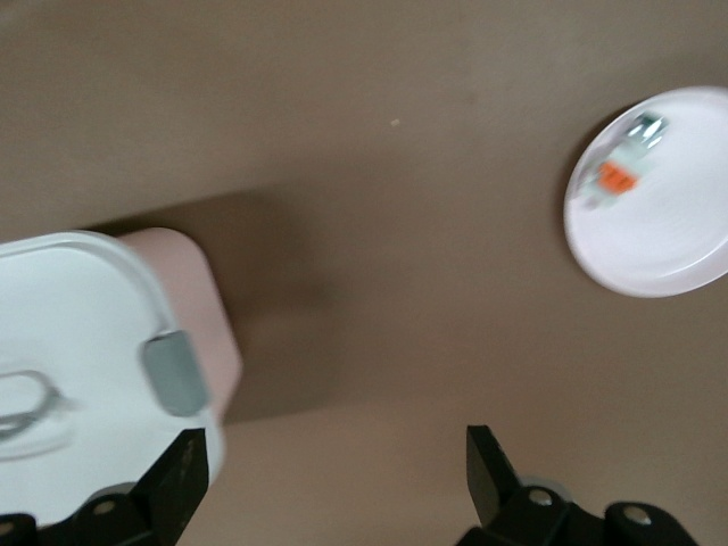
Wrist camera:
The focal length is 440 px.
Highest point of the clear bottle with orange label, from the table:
2.9 cm
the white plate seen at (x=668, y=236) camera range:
41.9 cm
